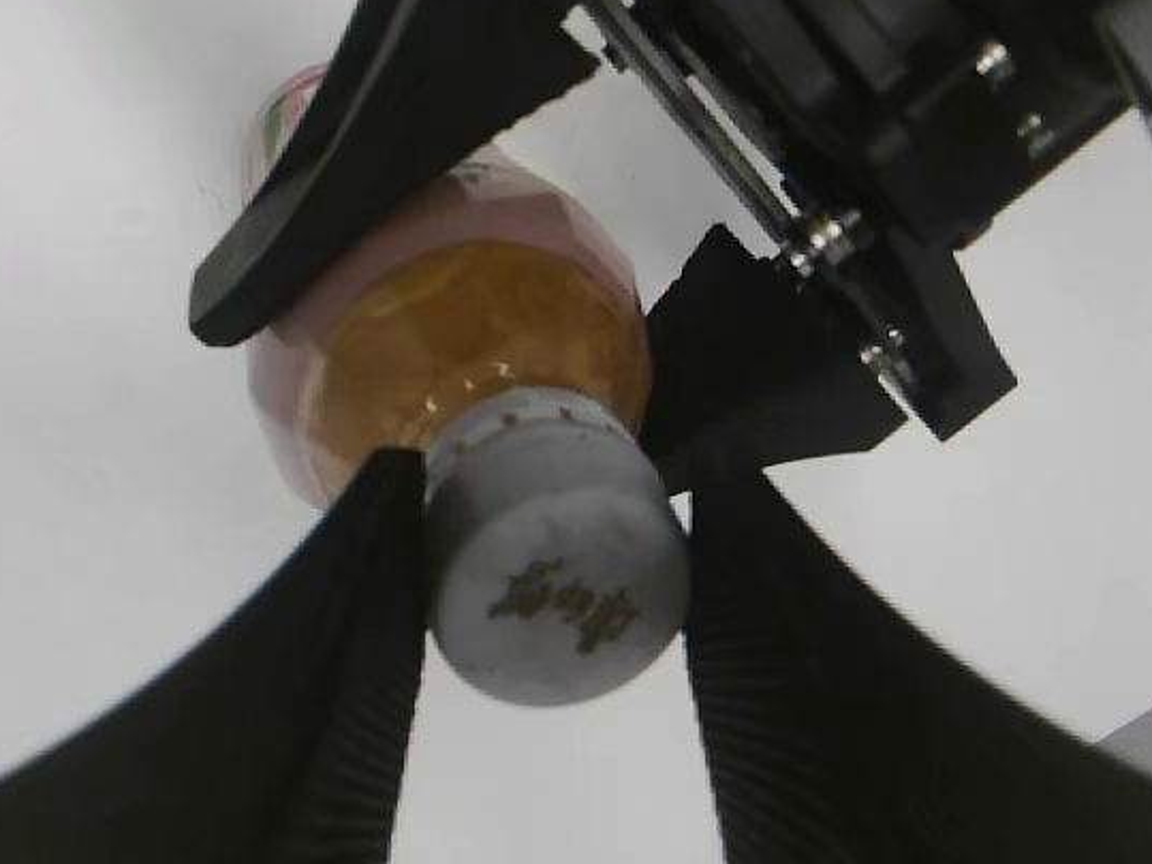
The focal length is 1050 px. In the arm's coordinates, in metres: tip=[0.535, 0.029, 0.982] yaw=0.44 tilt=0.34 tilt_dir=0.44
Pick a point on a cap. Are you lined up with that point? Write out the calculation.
Cap: at (556, 576)
Where the gripper would land: (560, 531)
Gap right in the image ≈ -0.005 m
Gap up in the image ≈ 0.002 m
Image right, in the arm's axes = (cos(yaw), sin(yaw)) = (cos(0.44), sin(0.44)) = (0.905, 0.426)
Image up, in the arm's axes = (-sin(yaw), cos(yaw)) = (-0.426, 0.905)
Move = gap right · image right + gap up · image up = -0.005 · (0.905, 0.426) + 0.002 · (-0.426, 0.905) = (-0.005, 0.000) m
New position = tip + move = (0.535, 0.029) + (-0.005, 0.000) = (0.530, 0.029) m
Length of the move = √((-0.005)² + 0.000²) = 0.005 m
Lined up (within 0.02 m)? 0.005 < 0.02, so yes
